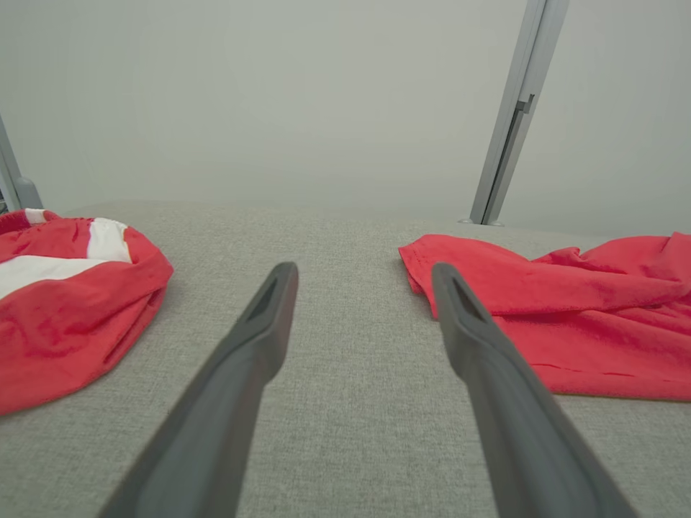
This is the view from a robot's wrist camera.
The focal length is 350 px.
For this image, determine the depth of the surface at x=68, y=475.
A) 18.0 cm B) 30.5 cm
A
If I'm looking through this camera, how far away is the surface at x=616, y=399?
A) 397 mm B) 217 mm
B
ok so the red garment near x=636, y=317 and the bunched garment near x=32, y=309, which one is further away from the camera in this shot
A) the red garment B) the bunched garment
A
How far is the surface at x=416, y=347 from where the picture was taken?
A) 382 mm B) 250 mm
B
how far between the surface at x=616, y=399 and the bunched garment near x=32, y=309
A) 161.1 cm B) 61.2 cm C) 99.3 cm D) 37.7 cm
D
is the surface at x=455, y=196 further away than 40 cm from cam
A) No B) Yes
B
